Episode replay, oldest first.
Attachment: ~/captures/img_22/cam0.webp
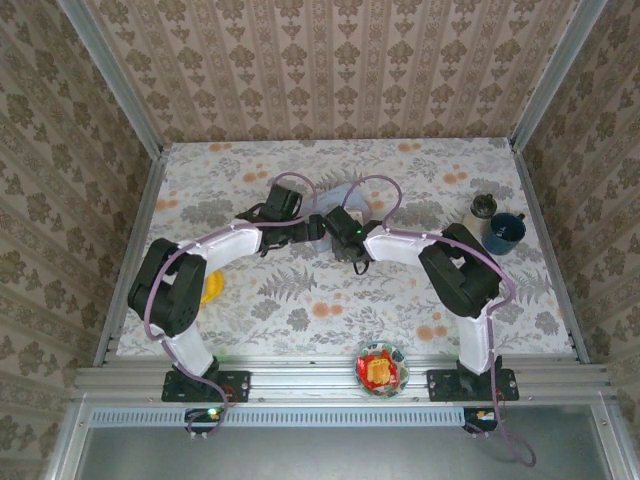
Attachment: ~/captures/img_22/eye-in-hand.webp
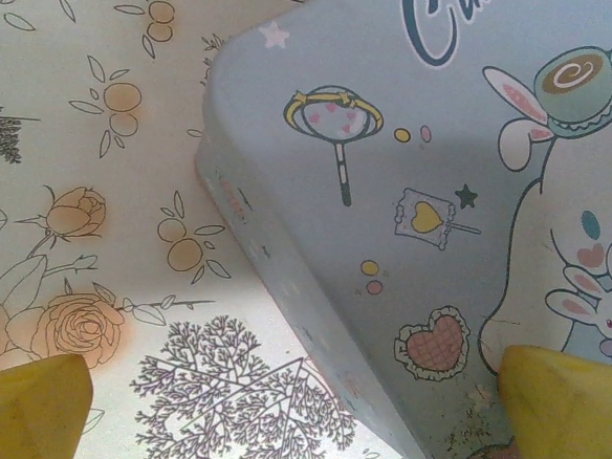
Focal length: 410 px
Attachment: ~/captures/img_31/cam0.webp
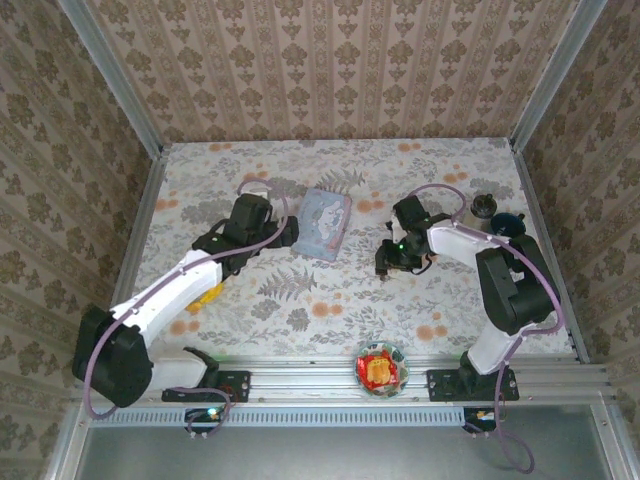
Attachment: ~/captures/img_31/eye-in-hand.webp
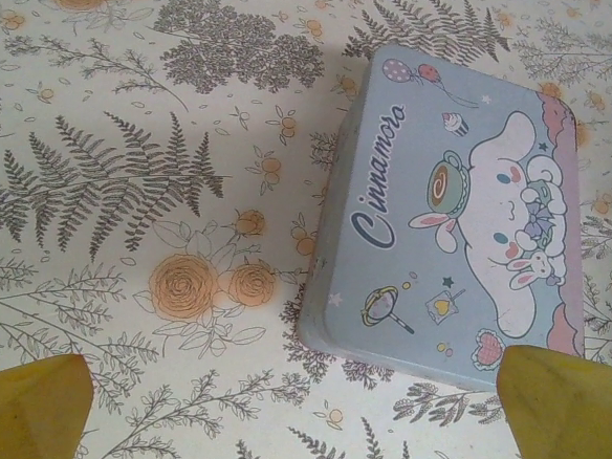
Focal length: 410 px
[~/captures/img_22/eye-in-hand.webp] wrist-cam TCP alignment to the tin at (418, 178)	right 0.028 meters, then up 0.040 meters
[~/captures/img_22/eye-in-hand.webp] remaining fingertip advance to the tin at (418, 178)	0.018 meters
